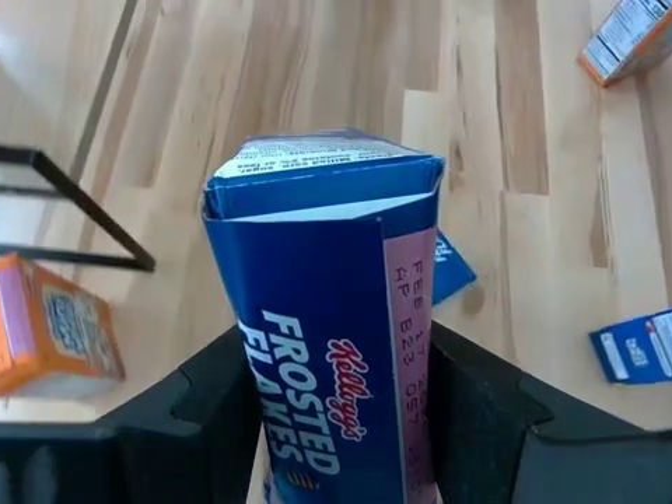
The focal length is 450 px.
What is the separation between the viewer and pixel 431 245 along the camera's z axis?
0.072 metres

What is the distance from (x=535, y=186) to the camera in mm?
421

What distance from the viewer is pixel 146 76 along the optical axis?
45.1 centimetres

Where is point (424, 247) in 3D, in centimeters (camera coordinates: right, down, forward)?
(1.3, -0.1, 7.1)

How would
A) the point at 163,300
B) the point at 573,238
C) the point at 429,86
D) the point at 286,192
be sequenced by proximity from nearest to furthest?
the point at 286,192 < the point at 163,300 < the point at 573,238 < the point at 429,86

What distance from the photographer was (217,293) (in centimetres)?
37.8

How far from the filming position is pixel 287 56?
0.463 meters

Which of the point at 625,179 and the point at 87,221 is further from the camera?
the point at 625,179

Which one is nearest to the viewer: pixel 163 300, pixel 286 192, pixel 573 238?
pixel 286 192

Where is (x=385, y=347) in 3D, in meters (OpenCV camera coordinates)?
(0.008, 0.015, 0.073)

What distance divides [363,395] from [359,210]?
0.102 feet

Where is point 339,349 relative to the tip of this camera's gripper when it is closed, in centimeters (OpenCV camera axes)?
(-0.1, -0.5, -3.8)

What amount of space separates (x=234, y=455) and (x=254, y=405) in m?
0.012

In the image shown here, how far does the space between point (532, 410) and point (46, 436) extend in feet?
0.192

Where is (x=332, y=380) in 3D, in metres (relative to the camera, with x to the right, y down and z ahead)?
(-0.001, 0.021, 0.074)

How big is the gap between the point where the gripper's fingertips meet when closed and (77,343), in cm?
25.4

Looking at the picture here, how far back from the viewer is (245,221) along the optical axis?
65 millimetres

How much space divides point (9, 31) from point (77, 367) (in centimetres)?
22.5

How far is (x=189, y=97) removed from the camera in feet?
1.456

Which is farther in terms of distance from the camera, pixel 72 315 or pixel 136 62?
pixel 136 62

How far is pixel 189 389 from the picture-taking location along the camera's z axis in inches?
2.58

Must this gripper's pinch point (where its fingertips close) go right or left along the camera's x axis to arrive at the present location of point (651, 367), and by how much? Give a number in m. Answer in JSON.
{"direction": "right", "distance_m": 0.206}

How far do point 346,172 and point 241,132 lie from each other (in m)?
0.390

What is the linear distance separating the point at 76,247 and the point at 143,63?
8.13 inches

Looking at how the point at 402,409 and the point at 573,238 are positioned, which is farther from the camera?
the point at 573,238

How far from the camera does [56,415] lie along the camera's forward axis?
34.0cm

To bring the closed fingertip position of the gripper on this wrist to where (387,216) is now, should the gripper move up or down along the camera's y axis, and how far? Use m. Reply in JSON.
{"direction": "up", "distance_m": 0.025}
